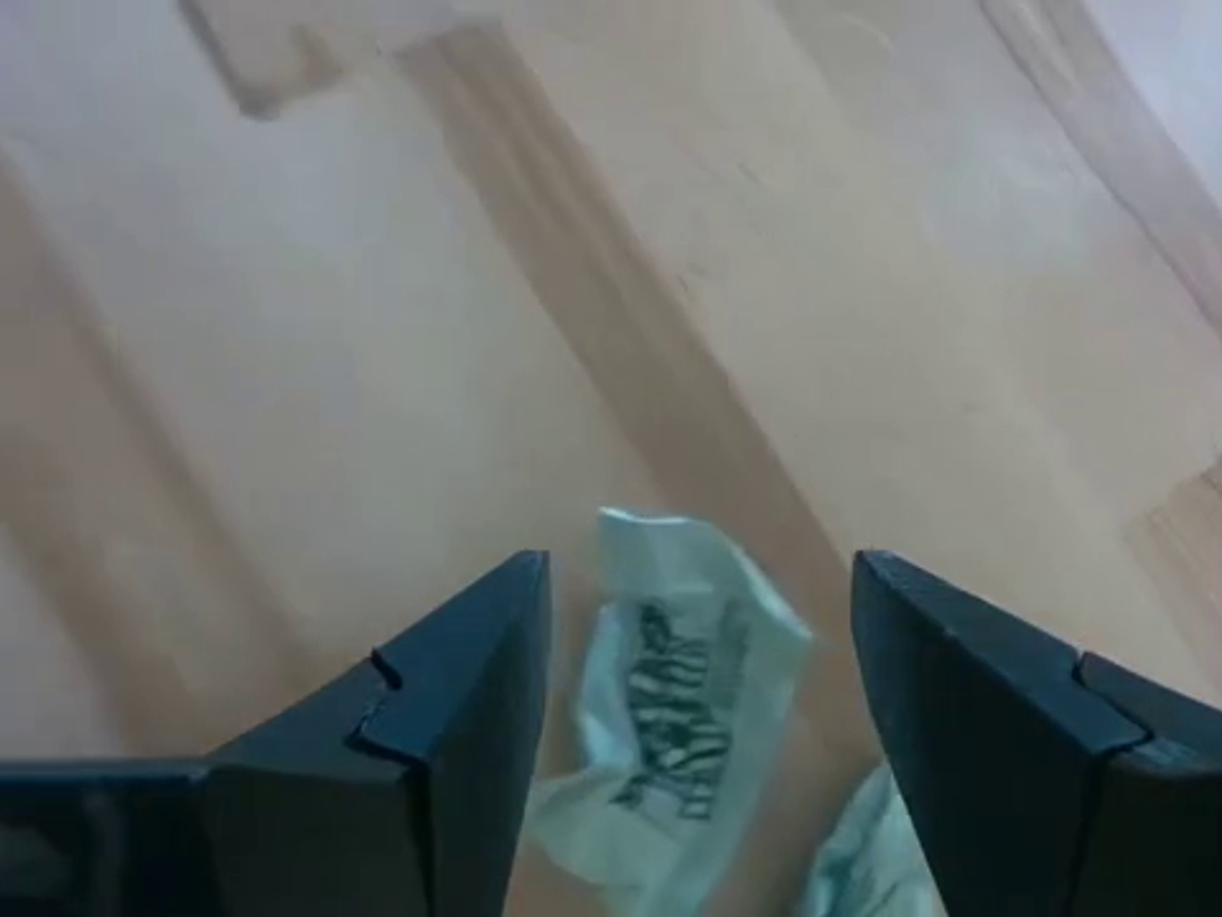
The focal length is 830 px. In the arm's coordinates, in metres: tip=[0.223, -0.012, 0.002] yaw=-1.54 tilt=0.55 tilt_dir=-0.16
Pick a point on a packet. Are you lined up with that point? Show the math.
Packet: at (660, 689)
Where the gripper would land: (709, 598)
Gap right in the image ≈ -0.006 m
Gap up in the image ≈ -0.013 m
Image right, in the arm's axes = (cos(yaw), sin(yaw)) = (cos(-1.54), sin(-1.54)) = (0.031, -1.000)
Image up, in the arm's axes = (-sin(yaw), cos(yaw)) = (1.000, 0.031)
Move = gap right · image right + gap up · image up = -0.006 · (0.031, -1.000) + (-0.013) · (1.000, 0.031) = (-0.013, 0.006) m
Target = tip + move = (0.223, -0.012) + (-0.013, 0.006) = (0.210, -0.006) m
Distance to move = √((-0.013)² + 0.006²) = 0.014 m
Lined up (within 0.02 m)? 0.014 < 0.02, so yes
